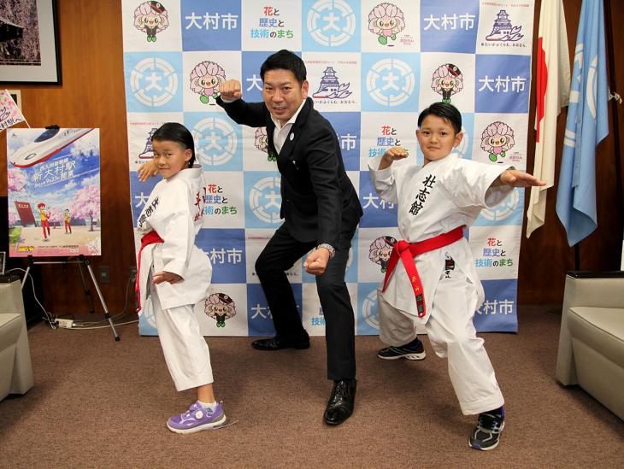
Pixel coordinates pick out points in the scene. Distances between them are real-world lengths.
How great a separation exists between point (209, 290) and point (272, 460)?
1360mm

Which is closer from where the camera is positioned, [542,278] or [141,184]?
[141,184]

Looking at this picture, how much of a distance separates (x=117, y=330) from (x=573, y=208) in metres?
2.94

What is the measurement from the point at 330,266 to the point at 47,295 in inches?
91.9

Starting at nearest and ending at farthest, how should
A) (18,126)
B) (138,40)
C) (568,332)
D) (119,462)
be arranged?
(119,462) < (568,332) < (138,40) < (18,126)

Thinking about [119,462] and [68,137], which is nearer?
[119,462]

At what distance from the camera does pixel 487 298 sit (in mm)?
2924

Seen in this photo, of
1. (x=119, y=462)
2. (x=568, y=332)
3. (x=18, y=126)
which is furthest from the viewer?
(x=18, y=126)

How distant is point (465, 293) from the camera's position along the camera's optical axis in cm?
187

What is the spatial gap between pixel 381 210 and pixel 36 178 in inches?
80.6

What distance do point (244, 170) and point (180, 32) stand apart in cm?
84

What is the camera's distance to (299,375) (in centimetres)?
236

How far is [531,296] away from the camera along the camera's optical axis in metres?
3.46

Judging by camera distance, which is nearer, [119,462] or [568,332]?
[119,462]

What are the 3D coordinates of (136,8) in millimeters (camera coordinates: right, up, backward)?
(-975, 1253, -2641)

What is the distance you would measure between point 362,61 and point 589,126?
4.65 ft

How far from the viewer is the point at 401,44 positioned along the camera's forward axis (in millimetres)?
2703

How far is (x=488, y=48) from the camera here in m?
2.72

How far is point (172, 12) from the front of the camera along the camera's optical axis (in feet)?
8.71

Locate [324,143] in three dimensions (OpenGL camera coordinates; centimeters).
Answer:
(5, 38, -196)

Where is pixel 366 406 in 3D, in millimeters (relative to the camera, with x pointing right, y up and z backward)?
(234, -742, -2055)

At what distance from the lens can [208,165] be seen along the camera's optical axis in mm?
2785

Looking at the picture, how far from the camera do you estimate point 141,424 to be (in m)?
1.93
